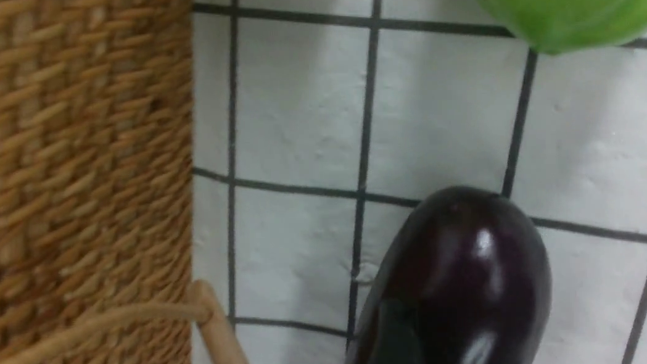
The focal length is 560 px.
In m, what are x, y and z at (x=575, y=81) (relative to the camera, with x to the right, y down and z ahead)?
(0.062, -0.025, 0.137)

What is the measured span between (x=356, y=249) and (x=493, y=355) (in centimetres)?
5.6

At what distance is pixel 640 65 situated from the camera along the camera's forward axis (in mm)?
132

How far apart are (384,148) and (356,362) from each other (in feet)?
0.19

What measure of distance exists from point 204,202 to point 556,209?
10.5 cm

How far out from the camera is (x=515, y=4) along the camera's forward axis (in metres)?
0.10

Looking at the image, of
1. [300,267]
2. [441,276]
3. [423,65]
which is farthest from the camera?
[300,267]

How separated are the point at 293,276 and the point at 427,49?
0.269 ft

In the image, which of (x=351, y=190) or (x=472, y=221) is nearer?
(x=472, y=221)

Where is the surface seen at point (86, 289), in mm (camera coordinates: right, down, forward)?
(-54, 25, 128)

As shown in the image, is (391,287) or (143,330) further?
(143,330)

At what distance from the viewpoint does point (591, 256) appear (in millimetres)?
148

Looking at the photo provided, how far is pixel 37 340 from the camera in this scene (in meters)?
0.12

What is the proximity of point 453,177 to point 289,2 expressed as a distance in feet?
0.21

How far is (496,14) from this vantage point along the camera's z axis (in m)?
0.11

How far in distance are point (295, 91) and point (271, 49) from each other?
0.045ft

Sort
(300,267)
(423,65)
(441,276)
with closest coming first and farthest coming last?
(441,276) < (423,65) < (300,267)

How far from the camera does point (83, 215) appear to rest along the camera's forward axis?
123 mm

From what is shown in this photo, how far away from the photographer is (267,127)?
0.17 m

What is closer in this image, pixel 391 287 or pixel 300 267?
pixel 391 287

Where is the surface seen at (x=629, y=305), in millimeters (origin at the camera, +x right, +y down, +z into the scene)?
(82, 33, 149)

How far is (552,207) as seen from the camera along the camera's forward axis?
0.483 feet

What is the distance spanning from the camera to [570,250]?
0.15 m
